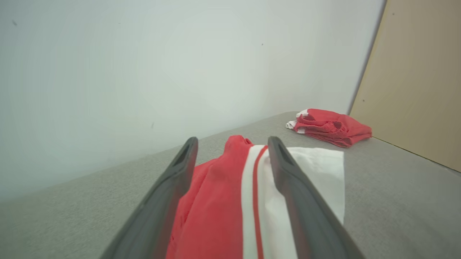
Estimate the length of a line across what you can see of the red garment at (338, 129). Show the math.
True size ≈ 15.7 cm
Opposite edges: (300, 116), (365, 138)
Size in pixels = √((365 - 300)² + (138 - 116)²) = 69 px
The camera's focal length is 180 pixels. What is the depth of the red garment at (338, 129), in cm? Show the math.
Depth = focal length · true size / size in pixels = 180 · 15.7 / 69 = 41.0 cm
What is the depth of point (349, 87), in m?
1.06
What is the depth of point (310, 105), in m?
0.89
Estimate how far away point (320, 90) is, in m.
0.89
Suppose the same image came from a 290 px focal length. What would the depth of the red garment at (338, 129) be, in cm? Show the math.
Depth = focal length · true size / size in pixels = 290 · 15.7 / 69 = 66.0 cm
